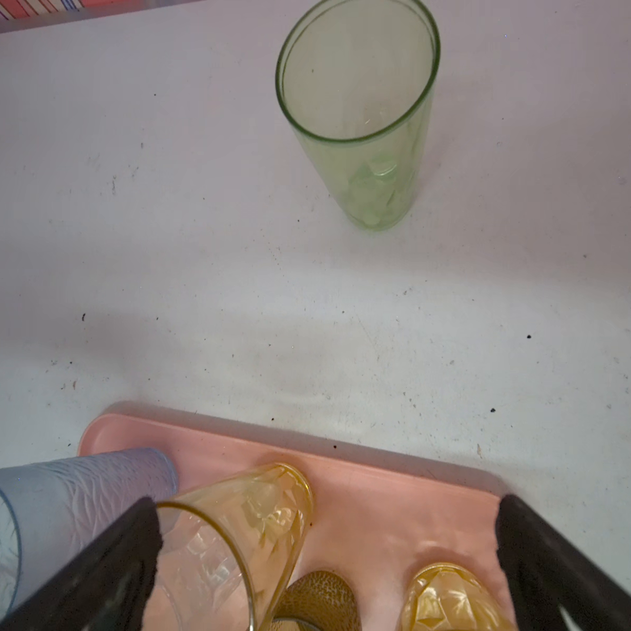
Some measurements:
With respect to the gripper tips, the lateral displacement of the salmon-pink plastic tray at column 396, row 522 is 5.8 cm to the right.
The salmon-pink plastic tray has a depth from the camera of 26.4 cm.
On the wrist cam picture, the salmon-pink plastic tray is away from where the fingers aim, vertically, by 16.1 cm down.
